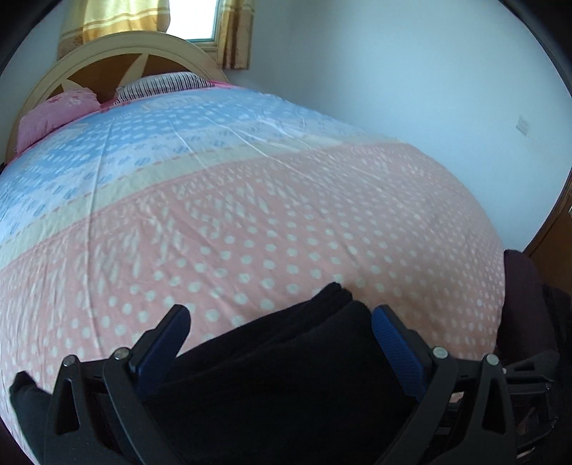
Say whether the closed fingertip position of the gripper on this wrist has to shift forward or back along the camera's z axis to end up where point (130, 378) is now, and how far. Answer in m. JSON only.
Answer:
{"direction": "back", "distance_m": 0.079}

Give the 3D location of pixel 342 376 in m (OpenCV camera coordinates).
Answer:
(0.041, 0.087, 0.120)

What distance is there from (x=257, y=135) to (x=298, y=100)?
1659 mm

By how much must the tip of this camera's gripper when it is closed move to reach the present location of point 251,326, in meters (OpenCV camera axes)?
(-0.020, 0.022, 0.013)

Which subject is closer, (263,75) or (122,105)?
(122,105)

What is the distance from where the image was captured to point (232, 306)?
6.24 inches

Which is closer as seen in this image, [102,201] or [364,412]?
[364,412]

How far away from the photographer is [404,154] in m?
0.478

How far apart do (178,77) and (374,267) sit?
4.866ft

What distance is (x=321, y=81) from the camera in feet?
4.581

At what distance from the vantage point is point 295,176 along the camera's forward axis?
12.20 inches

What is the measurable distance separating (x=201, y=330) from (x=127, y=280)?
0.090 meters

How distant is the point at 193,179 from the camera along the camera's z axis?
0.920 ft

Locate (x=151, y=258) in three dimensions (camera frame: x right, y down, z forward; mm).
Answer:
(-122, 14, 182)

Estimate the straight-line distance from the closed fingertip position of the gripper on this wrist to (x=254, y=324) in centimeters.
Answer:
3.1

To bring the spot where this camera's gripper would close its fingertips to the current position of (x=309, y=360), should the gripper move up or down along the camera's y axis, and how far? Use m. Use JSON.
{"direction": "down", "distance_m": 0.041}

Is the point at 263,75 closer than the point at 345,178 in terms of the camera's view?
No

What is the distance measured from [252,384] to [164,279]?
4.49 inches

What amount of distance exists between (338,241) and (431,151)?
1.264 m

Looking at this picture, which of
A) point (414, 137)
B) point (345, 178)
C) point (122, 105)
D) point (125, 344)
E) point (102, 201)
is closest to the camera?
point (125, 344)

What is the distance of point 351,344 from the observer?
5.26 inches

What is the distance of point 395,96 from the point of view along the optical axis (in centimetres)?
100.8

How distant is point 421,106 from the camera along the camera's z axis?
2.971 feet

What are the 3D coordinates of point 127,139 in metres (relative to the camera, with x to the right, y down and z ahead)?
(-0.371, -0.255, 0.390)

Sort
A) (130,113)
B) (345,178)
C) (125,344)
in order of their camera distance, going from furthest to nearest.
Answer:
(130,113)
(345,178)
(125,344)

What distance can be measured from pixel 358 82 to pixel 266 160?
142.4cm

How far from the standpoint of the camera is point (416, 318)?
16.4 cm
